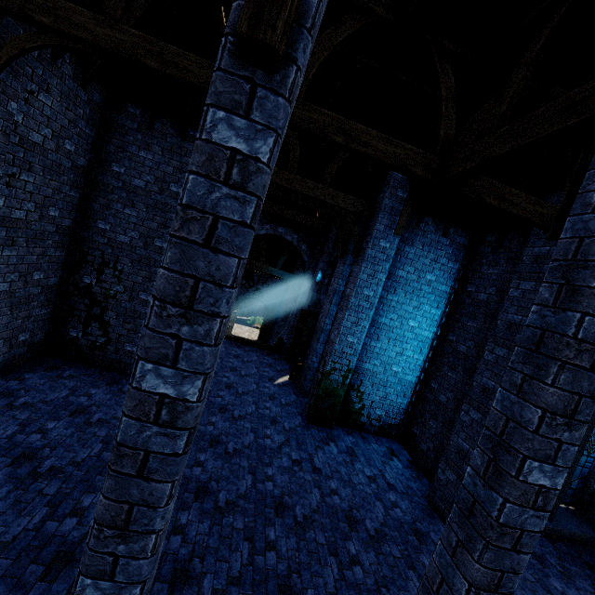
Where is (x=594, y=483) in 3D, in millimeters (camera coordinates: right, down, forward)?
(7703, 4834, 7715)

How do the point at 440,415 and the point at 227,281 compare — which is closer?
the point at 227,281

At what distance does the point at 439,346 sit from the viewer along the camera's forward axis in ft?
30.9

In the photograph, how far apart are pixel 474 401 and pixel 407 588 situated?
3.85 metres

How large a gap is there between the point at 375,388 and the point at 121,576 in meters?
8.42

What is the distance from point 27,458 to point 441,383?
9603 mm

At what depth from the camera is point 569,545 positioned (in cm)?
741

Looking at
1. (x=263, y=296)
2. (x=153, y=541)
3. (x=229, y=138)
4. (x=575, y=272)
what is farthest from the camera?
(x=263, y=296)

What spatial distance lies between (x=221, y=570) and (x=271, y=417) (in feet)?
15.0

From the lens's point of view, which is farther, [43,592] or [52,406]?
[52,406]

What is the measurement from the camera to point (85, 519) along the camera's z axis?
436 centimetres

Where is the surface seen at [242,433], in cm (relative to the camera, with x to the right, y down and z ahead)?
(-141, 348, 760)

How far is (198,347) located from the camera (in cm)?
195

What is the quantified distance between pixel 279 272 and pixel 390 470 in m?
12.3

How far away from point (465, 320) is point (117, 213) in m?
10.2

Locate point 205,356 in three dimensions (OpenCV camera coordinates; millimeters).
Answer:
(-608, 392, 1976)

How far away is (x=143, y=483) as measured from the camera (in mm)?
2037

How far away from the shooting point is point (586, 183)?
2.56m

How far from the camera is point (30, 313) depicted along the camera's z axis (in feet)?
23.6

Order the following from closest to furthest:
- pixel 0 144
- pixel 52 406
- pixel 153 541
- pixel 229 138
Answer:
pixel 229 138
pixel 153 541
pixel 0 144
pixel 52 406

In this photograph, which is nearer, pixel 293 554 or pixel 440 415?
pixel 293 554

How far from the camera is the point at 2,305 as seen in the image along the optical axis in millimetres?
6309

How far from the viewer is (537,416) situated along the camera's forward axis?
7.84ft
